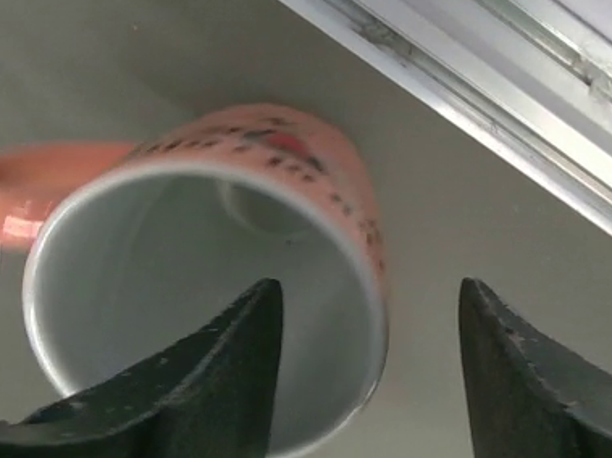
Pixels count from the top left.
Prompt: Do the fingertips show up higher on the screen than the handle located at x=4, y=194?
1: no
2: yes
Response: 1

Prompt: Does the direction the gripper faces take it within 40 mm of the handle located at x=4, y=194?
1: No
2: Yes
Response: 1

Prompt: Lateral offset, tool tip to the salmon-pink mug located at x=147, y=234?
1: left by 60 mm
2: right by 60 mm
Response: 1

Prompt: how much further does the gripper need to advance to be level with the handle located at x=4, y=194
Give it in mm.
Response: 16 mm

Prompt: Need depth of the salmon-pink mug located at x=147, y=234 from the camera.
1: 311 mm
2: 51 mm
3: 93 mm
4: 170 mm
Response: 4

